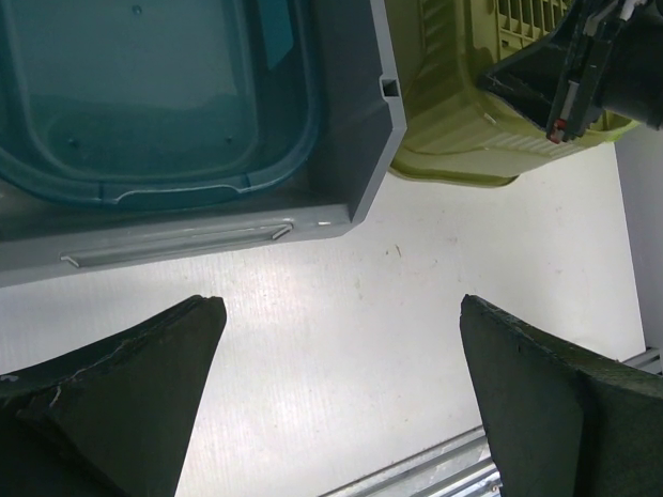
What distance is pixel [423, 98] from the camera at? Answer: 39.4 cm
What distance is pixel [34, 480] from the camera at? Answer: 6.7 cm
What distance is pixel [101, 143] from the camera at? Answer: 34.7 cm
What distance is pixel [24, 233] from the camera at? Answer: 26.8 cm
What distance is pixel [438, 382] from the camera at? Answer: 49.5 cm
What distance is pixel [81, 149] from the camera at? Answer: 34.1 cm
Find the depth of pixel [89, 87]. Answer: 34.8 cm
